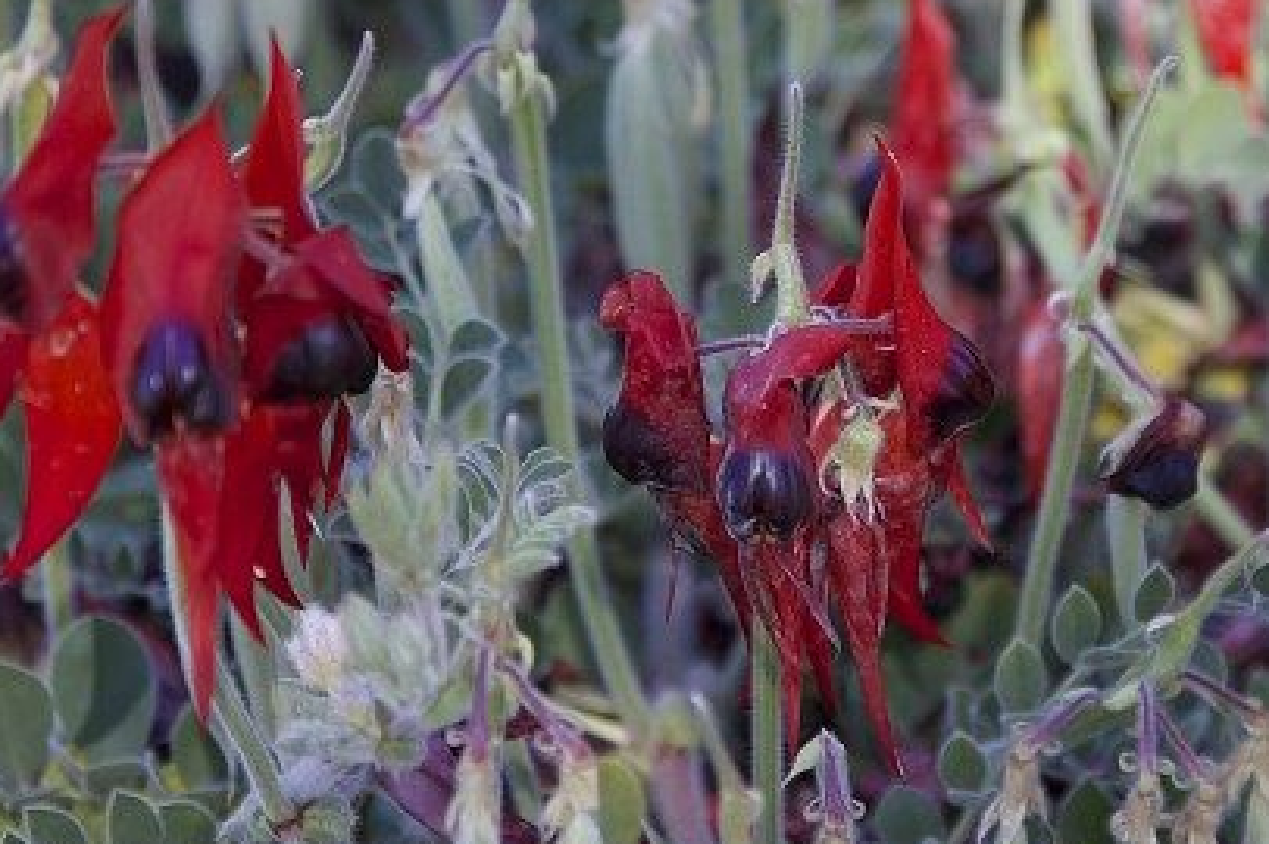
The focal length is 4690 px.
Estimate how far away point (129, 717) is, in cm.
77.7
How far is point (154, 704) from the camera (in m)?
0.78
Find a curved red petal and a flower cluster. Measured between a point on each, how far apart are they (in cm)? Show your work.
Curved red petal: pixel (64, 176), depth ≈ 63.0 cm
Flower cluster: pixel (176, 342), depth ≈ 60.7 cm
Difference in the image plane ≈ 2.9 cm
Depth difference = 63.0 − 60.7 = 2.3 cm
Distance = √(difference in the image plane² + depth difference²) = √(2.9² + 2.3²) = 3.7 cm
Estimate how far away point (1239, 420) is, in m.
0.91
